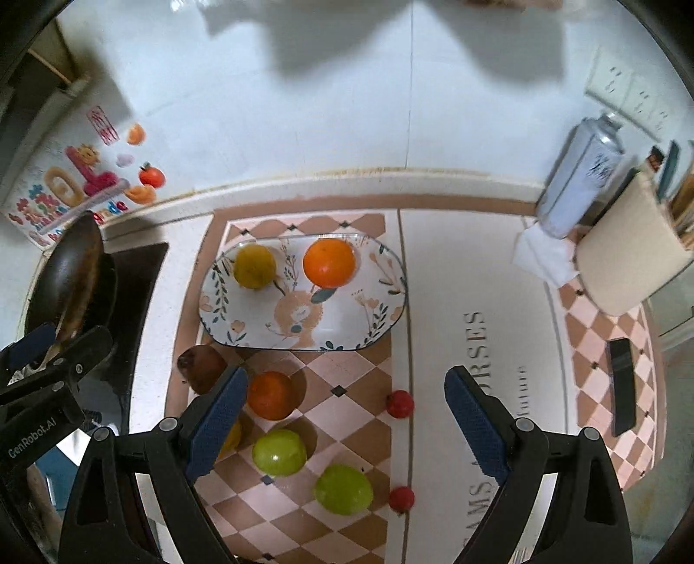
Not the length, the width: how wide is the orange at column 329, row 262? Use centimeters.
Somewhere near 6.5 cm.
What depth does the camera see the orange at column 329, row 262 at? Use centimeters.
Around 31.1 cm.
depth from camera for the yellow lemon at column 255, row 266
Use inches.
Close to 12.7 in.
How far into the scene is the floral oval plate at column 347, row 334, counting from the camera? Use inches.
The depth is 12.4 in.
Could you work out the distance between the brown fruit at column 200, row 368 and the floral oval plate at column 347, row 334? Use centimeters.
~17.8 cm
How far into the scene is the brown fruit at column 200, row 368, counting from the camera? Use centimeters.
I'd say 26.6 cm.
